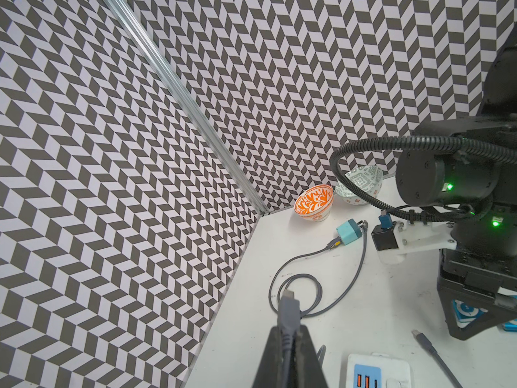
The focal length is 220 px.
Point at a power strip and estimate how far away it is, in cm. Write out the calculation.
Location: (376, 371)
Opposite edges: (347, 370), (410, 370)
Size in the image = 410 - 347 = 63 px
Actual size: about 7.8 cm
Distance from the camera = focal length * actual size / size in the image = 220 * 7.8 / 63 = 27.2 cm
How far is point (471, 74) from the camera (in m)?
0.455
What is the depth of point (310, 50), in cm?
49.6
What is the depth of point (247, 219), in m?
0.774
